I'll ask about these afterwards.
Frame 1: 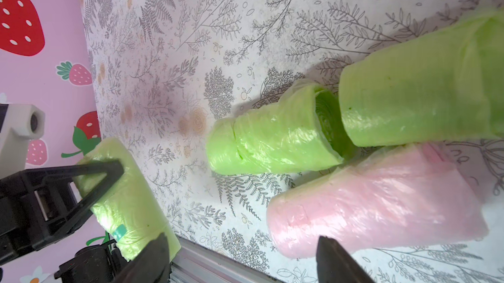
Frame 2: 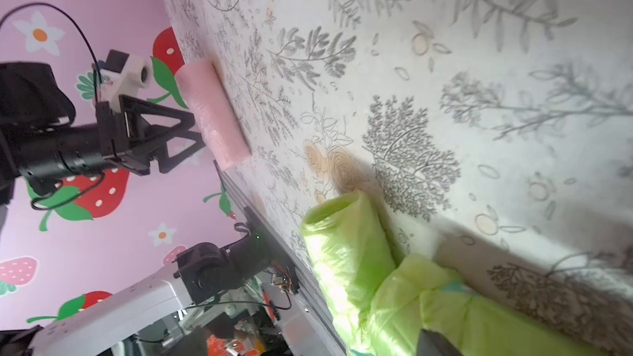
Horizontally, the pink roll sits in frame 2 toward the left.
